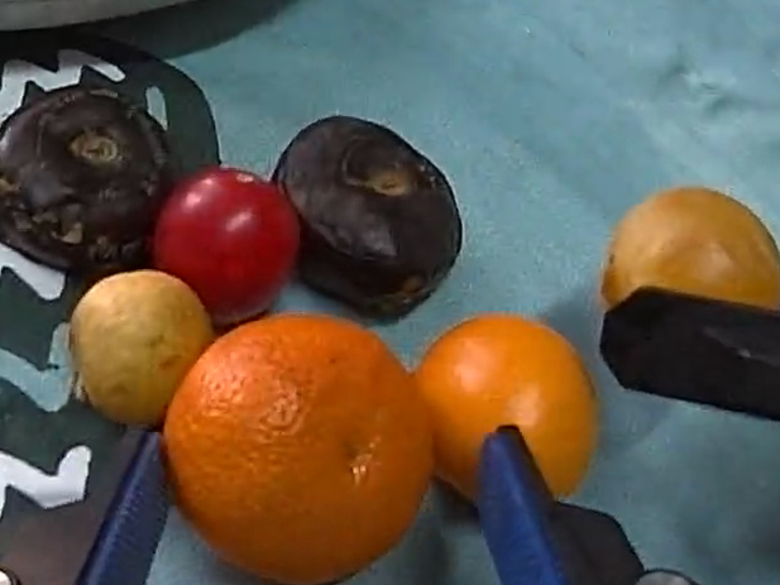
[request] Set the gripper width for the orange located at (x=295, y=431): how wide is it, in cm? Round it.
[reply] about 4 cm
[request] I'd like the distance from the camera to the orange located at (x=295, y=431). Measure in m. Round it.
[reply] about 0.11 m
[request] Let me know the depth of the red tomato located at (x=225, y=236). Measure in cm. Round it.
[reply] about 14 cm
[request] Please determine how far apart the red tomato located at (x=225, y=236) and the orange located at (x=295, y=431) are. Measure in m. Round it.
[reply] about 0.05 m
